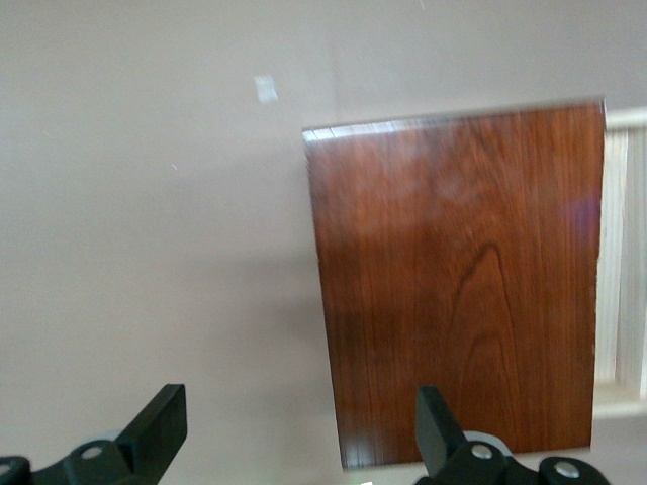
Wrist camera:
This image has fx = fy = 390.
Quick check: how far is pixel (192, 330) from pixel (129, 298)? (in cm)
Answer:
10.6 cm
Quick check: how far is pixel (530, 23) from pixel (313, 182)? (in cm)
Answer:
39.3 cm
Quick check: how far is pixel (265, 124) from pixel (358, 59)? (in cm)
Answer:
15.1 cm
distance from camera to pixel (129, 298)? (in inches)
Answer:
23.3 in
